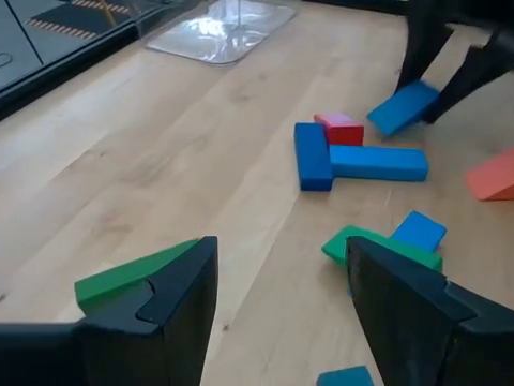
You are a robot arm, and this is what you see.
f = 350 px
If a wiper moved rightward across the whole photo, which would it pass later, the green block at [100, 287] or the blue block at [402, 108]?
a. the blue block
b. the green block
a

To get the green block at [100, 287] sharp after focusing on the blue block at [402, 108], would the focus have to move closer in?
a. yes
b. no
a

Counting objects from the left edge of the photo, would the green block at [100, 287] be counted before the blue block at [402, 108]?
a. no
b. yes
b

